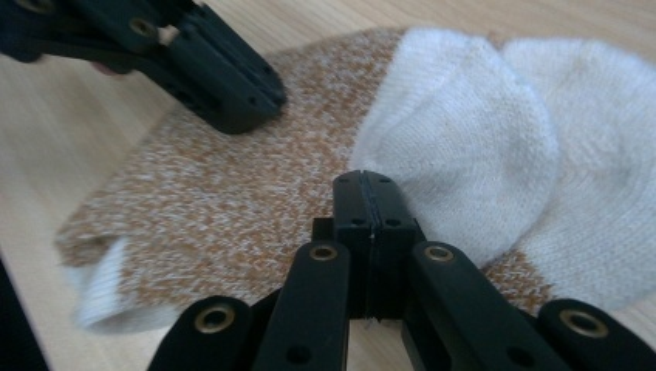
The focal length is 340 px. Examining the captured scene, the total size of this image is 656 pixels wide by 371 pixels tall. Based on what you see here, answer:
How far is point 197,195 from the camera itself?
116 mm

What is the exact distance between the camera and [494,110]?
107 millimetres

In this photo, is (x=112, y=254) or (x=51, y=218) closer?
(x=112, y=254)

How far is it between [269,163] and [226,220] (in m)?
0.025

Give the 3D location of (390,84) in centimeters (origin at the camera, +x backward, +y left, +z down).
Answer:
(-11.7, -2.2, -3.5)

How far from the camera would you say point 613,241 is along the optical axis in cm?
9.7

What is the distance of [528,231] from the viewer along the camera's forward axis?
0.339ft

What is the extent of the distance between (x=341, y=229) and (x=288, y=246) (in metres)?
0.033

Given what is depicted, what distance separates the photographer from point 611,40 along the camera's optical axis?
0.180m

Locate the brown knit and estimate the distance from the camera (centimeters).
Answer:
(215, 201), 11.4 centimeters

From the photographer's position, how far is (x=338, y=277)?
2.51 inches

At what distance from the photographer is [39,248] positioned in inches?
6.40

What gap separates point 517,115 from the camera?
0.104 m

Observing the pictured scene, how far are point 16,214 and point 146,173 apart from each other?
106mm

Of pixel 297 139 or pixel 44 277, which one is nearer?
pixel 297 139

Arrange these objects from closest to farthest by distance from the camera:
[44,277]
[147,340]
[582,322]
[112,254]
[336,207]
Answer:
[582,322] < [336,207] < [112,254] < [147,340] < [44,277]

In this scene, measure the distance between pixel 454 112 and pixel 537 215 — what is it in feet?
0.134

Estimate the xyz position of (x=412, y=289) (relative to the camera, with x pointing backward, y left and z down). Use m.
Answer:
(-0.075, -0.019, 0.024)
